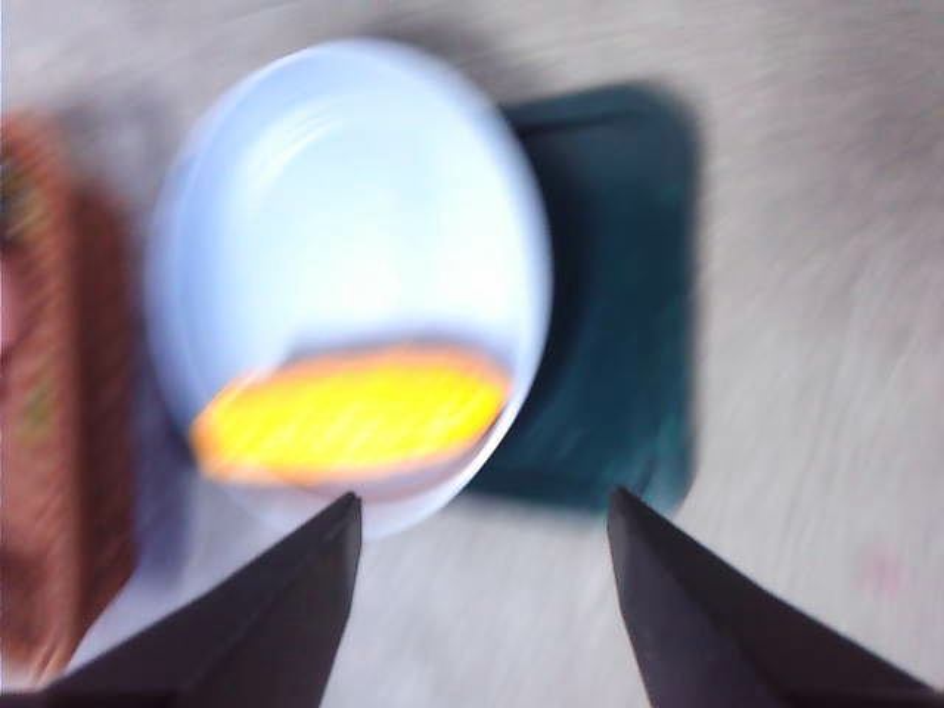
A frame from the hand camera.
Operator: For alignment with the corn at pixel (354, 413), is a left correction of the hand required? (yes/no)
Robot: Yes
Operator: What's the along-axis gap between the gripper tips and the corn at pixel (354, 413), in centimetres? Just the number.
Robot: 11.9
